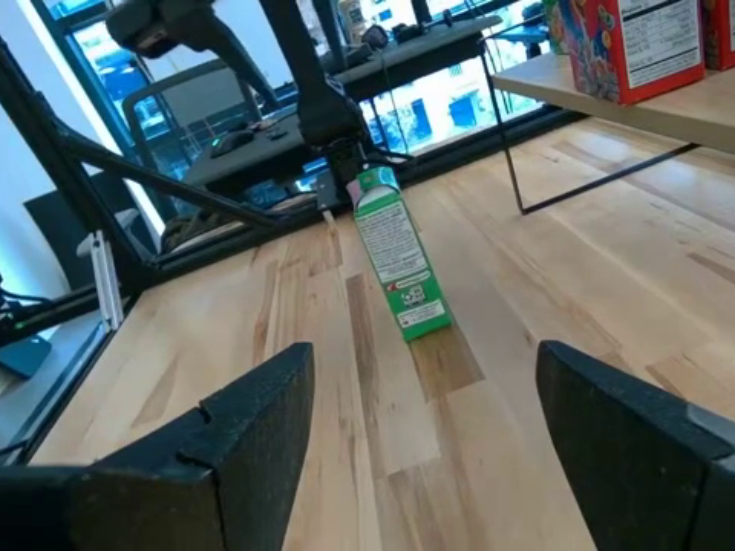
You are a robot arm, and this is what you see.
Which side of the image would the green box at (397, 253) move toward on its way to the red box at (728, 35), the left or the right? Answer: right
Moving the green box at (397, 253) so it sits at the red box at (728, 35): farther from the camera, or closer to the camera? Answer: closer
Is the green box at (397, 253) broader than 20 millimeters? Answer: yes
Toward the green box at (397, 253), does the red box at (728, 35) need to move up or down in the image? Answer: down
